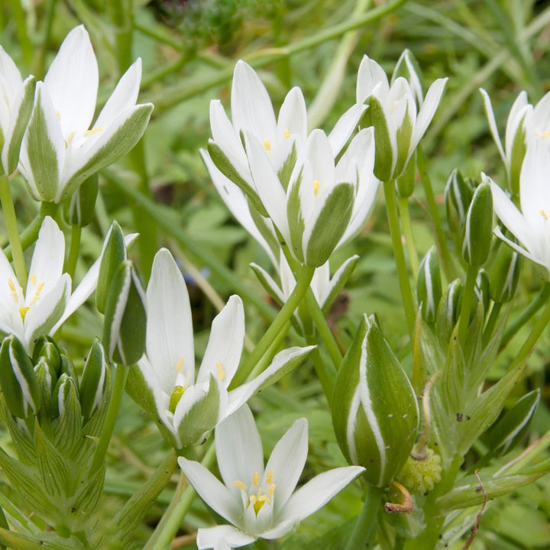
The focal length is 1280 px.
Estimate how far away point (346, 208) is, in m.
0.186
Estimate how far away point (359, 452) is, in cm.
19.1
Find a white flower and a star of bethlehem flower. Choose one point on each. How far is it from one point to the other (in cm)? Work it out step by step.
White flower: pixel (178, 360), depth ≈ 19.7 cm
Star of bethlehem flower: pixel (271, 141), depth ≈ 20.9 cm
Offset across the image ≈ 3.8 cm
Depth offset = 20.9 - 19.7 = 1.2 cm
Distance = sqrt(offset across the image^2 + depth offset^2) = sqrt(3.8^2 + 1.2^2) = 4.0 cm
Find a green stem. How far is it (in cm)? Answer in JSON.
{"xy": [400, 257], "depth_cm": 21.3}
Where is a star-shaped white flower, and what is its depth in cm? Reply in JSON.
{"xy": [260, 483], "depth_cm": 20.1}
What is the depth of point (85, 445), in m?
0.191
